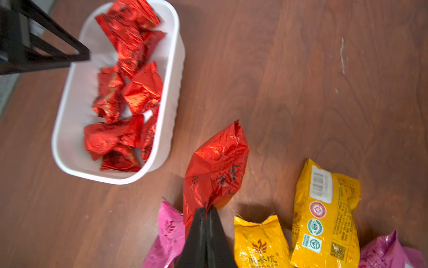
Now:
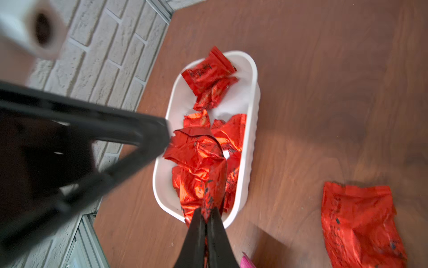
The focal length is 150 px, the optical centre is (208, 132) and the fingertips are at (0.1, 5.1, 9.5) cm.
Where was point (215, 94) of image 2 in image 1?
[137, 47]
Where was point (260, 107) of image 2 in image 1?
[185, 67]
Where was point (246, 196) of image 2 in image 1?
[168, 150]
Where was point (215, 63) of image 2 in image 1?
[135, 6]
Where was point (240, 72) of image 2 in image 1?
[165, 25]
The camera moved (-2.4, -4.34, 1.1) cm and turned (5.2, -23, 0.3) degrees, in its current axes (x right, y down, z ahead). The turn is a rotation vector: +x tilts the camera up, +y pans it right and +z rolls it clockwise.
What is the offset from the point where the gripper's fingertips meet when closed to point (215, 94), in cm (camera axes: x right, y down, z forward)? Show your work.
In image 1: (137, 47)
Lens distortion: small, but non-square pixels can throw off triangulation
Estimated depth: about 29.5 cm
Right of the camera: about 1.5 cm
Down from the camera: about -7.0 cm
From the fingertips = (right, down, depth) - fingertips = (1.5, -7.0, 29.5) - (0.1, 5.1, 9.5) = (1.4, -12.1, 20.0) cm
If I closed now, would that point be between the fingertips? no
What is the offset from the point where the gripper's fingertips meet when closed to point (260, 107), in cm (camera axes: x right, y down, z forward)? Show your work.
In image 1: (185, 67)
Lens distortion: small, but non-square pixels can throw off triangulation
Estimated depth: about 26.6 cm
Right of the camera: about 9.4 cm
Down from the camera: about -4.2 cm
From the fingertips = (right, down, depth) - fingertips = (9.4, -4.2, 26.6) - (0.1, 5.1, 9.5) = (9.3, -9.3, 17.1) cm
If I closed now, would that point be between the fingertips? no
